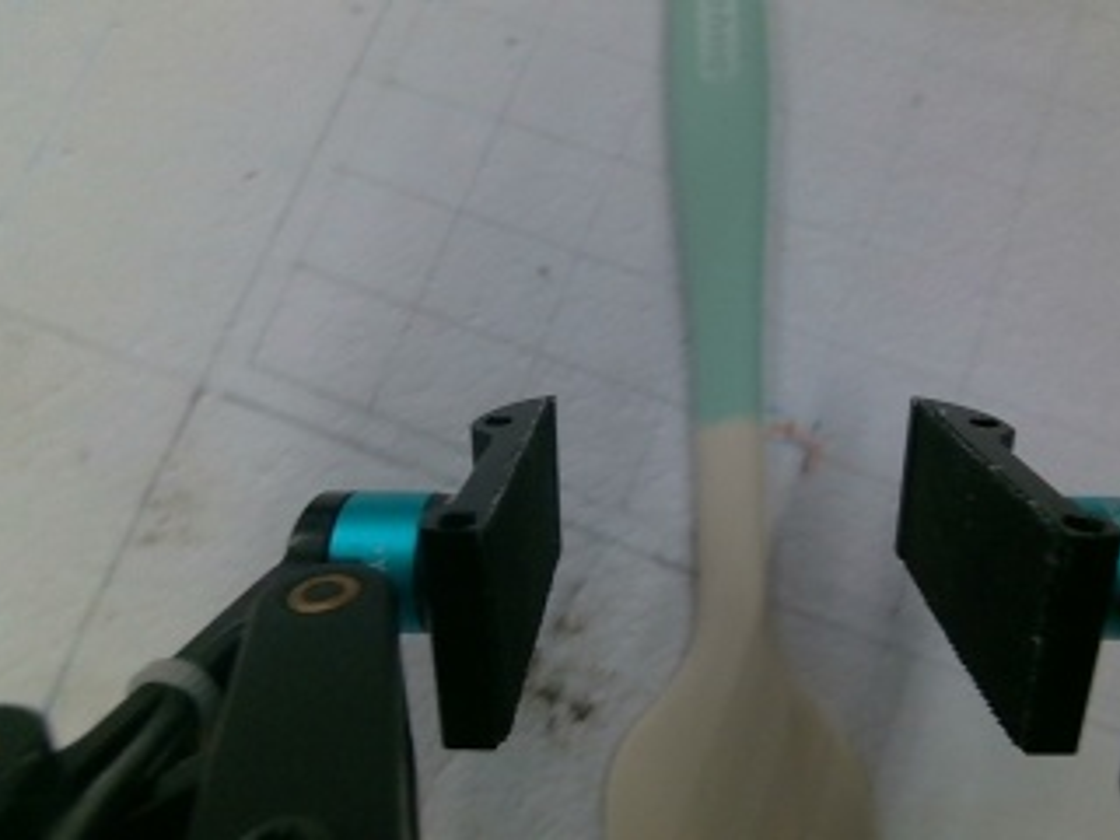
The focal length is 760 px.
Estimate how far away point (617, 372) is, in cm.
13.3
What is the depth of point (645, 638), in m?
0.12
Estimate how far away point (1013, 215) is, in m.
0.14
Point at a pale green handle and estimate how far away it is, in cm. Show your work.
Position in the image: (715, 218)
Opposite edges: (677, 213), (764, 213)
Span in the image = 764 - 677 = 87 px
Actual span ≈ 1.6 cm
Depth = focal length * actual span / span in the image = 760 * 1.6 / 87 = 14.0 cm
